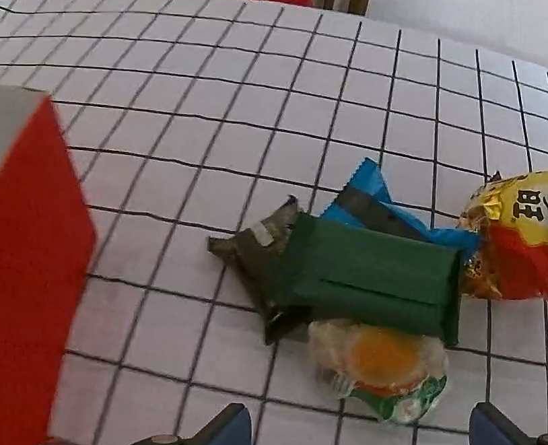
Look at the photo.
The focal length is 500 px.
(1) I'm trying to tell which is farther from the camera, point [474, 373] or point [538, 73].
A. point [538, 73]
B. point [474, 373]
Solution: A
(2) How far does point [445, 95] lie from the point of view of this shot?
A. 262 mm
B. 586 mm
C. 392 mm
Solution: C
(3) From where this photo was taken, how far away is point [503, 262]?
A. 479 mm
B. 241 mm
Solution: B
